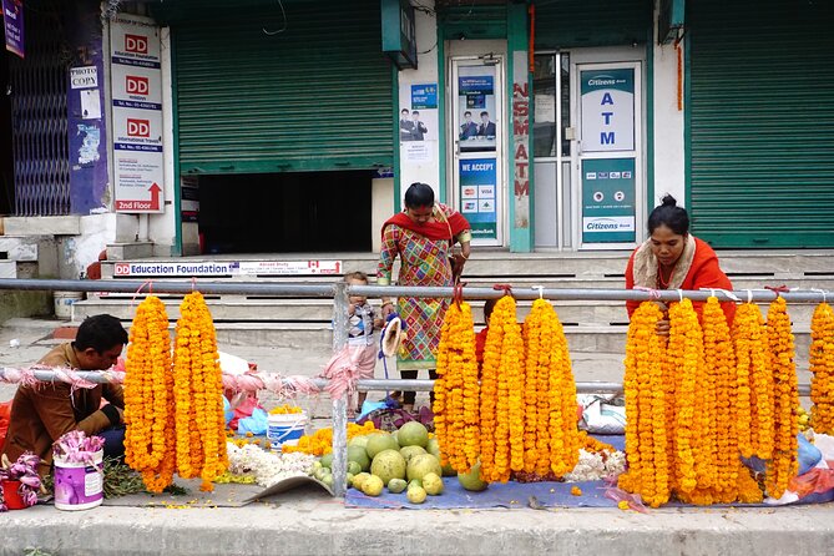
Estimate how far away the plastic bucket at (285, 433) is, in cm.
480.5
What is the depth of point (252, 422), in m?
5.289
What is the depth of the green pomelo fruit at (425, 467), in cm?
378.7
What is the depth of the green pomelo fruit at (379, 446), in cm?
405.1
